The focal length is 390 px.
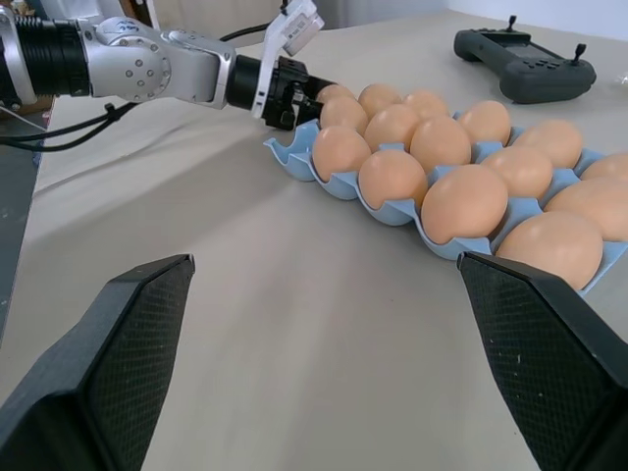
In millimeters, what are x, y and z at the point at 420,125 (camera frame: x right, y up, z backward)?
(84, 81, -290)

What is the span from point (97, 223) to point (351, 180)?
0.20 m

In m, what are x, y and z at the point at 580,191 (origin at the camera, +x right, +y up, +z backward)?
(0.158, 0.024, -0.222)

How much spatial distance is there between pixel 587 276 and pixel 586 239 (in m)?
0.02

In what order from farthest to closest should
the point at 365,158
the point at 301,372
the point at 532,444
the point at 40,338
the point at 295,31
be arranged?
the point at 295,31, the point at 365,158, the point at 40,338, the point at 301,372, the point at 532,444

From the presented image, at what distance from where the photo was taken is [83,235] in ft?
0.96

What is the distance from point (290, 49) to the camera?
1.184 ft

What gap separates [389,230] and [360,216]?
0.084 feet

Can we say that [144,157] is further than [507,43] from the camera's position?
No

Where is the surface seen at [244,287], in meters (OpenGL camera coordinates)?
(-0.039, -0.033, -0.237)

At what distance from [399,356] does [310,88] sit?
275 millimetres

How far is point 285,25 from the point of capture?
34.4 cm

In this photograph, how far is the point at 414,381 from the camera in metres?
0.18

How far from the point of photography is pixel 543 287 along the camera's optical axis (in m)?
0.07

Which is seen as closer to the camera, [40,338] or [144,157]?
[40,338]

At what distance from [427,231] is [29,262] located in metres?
0.27

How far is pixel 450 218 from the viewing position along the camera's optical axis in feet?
0.73

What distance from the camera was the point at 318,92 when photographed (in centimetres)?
37.5

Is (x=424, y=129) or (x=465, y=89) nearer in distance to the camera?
(x=424, y=129)

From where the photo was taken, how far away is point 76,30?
0.29 meters

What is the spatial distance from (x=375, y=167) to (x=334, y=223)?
5.3 cm

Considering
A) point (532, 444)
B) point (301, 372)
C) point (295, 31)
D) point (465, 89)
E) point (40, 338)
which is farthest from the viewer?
point (465, 89)

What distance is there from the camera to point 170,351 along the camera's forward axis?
87 millimetres
